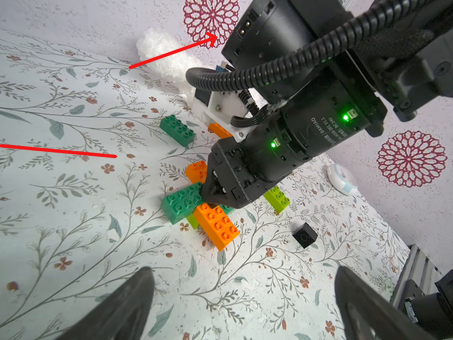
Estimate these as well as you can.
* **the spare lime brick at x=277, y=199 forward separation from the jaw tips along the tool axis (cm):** 26
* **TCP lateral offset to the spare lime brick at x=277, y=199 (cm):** right by 6
